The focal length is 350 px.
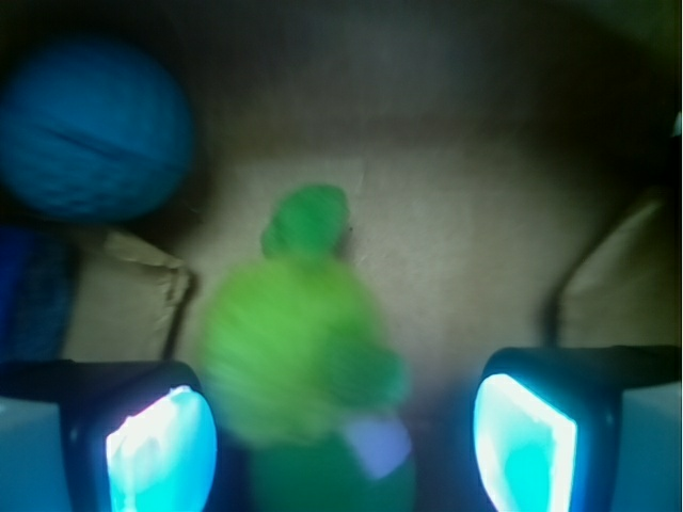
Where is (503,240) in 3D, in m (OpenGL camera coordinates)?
(0.049, 0.006, -0.096)

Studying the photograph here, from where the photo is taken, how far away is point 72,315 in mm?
91

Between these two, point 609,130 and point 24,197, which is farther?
point 609,130

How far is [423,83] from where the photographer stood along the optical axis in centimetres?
9.0

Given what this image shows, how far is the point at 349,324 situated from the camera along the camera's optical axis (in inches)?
2.40

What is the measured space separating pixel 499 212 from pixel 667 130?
55 mm

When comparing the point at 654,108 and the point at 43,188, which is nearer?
the point at 43,188

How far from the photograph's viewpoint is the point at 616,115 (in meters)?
0.090

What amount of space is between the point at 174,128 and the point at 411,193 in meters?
0.062

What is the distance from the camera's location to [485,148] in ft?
0.316

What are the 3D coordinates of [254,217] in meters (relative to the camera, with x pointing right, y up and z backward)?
(-0.019, 0.012, -0.097)

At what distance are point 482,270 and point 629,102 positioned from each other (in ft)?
0.205

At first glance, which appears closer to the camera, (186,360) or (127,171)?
(127,171)

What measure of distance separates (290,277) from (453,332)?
0.174 feet

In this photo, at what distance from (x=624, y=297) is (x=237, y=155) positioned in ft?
0.368

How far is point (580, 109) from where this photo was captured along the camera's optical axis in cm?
9.1

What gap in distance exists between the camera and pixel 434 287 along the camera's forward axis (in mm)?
95

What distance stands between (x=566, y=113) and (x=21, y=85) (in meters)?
0.127

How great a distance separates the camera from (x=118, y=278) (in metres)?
0.092

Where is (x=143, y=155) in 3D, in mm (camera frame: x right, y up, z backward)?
(-34, 20, -65)

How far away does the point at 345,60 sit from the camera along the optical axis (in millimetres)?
86
